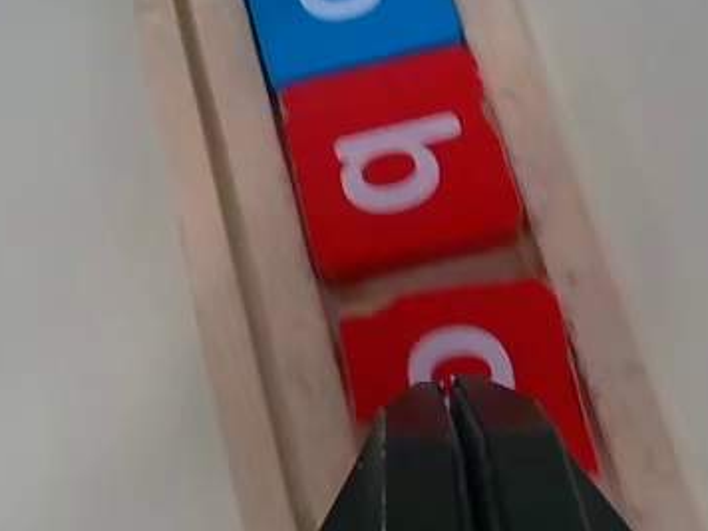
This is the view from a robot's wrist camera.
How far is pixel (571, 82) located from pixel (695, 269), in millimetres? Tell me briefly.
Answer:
Roughly 42 millimeters.
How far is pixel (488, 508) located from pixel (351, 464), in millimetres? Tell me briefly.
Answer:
Roughly 44 millimeters.
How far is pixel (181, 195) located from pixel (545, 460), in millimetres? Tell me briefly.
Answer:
Roughly 77 millimeters.
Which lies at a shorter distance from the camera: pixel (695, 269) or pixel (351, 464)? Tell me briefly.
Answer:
The closer one is pixel (351, 464).
